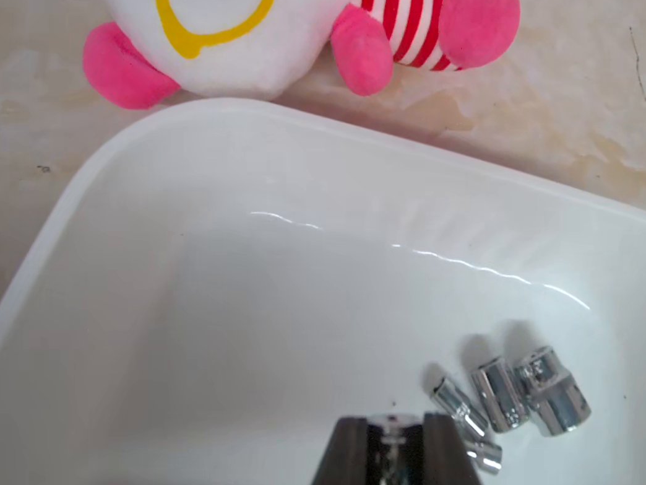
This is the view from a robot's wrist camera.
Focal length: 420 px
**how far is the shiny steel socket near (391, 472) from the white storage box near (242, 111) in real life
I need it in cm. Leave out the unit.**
11.8

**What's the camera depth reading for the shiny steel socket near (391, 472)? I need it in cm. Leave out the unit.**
8.1

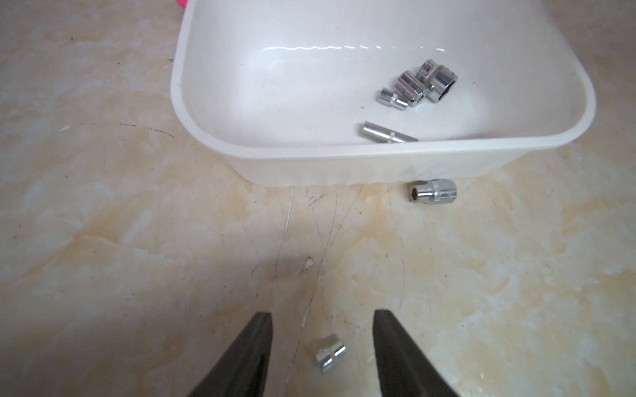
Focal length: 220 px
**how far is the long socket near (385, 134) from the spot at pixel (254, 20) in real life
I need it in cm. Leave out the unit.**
14.5

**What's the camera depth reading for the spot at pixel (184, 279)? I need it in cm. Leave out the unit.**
14.7

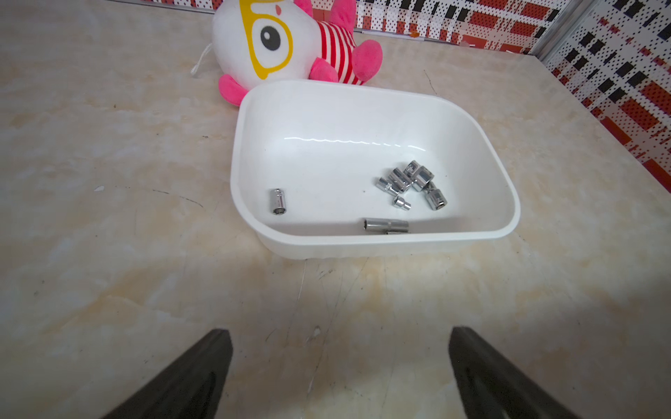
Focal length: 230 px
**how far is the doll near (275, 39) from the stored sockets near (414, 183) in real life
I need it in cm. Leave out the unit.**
20.9

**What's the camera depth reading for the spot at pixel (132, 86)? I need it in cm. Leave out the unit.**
27.3

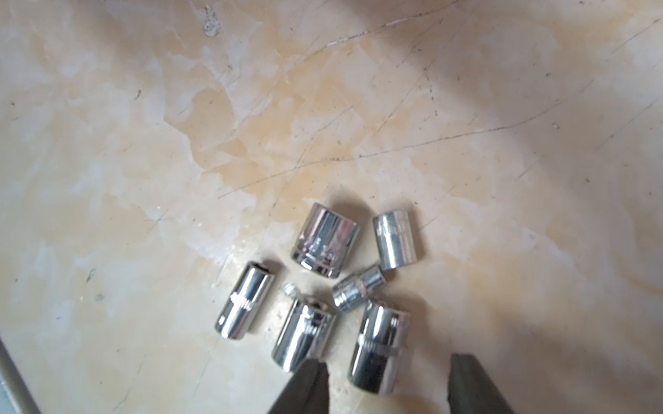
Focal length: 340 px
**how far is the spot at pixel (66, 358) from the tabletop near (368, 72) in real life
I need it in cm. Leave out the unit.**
17.1

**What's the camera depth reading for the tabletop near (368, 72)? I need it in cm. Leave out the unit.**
14.9

